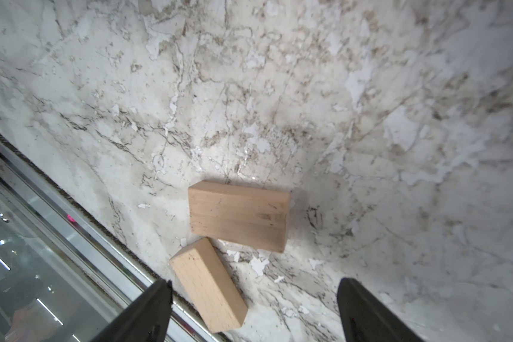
> Give me the longest visible dimension of the small tan block at 197,265. No need to be exact. Don't use digits.
Six centimetres
> need width of the small tan block at 197,265
No need to be exact. Don't use digits.
Three centimetres
> depth from camera for the small tan block at 197,265
No need to be exact. Don't use digits.
Thirteen centimetres
